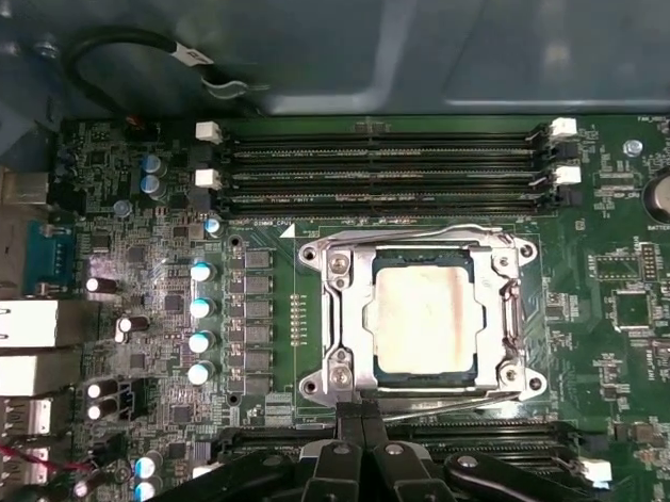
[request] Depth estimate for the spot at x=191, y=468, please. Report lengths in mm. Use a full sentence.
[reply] In camera coordinates, the spot at x=191, y=468 has a depth of 170 mm.
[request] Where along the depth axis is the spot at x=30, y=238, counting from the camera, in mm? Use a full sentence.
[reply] The spot at x=30, y=238 lies at roughly 170 mm from the camera.
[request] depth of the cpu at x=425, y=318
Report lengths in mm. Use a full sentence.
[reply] The camera sees the cpu at x=425, y=318 at a depth of 171 mm.
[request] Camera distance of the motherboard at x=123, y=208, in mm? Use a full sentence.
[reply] Judging by eye, the motherboard at x=123, y=208 is 181 mm from the camera.
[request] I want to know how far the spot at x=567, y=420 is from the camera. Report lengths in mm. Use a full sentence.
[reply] The picture puts the spot at x=567, y=420 at a depth of 175 mm.
